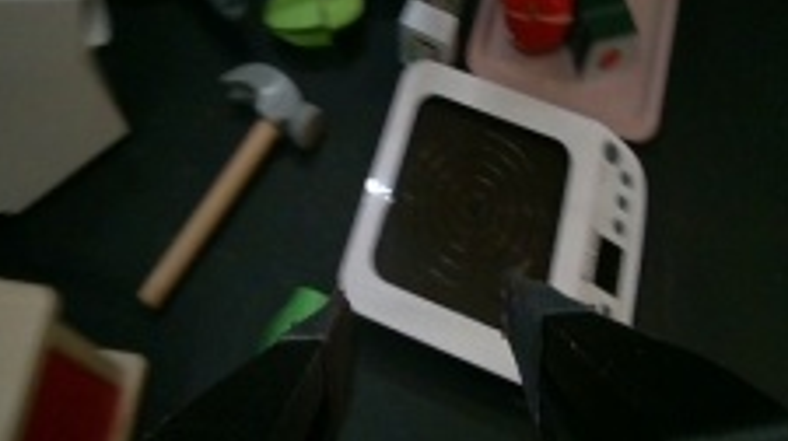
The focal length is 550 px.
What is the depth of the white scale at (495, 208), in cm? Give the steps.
Actual size ≈ 18.3 cm
Edge pixels: (368, 179), (636, 283)
Size in pixels = √((636 − 368)² + (283 − 179)²) = 287 px
Depth = focal length × actual size ÷ size in pixels = 550 × 18.3 ÷ 287 = 35.1 cm
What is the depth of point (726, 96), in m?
0.43
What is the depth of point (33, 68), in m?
0.37
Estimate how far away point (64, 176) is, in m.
0.39
